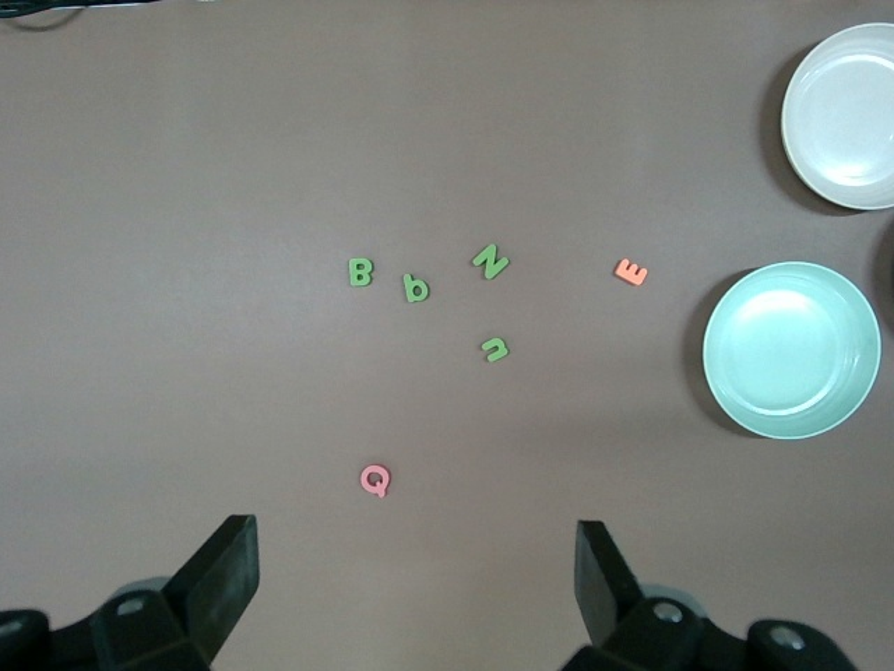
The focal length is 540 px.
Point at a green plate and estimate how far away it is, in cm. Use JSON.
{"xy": [792, 338], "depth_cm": 61.4}
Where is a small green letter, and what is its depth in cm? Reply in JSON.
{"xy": [358, 266], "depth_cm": 61.5}
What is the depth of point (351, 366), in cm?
62.6
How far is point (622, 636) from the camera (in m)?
0.097
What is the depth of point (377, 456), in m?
0.631
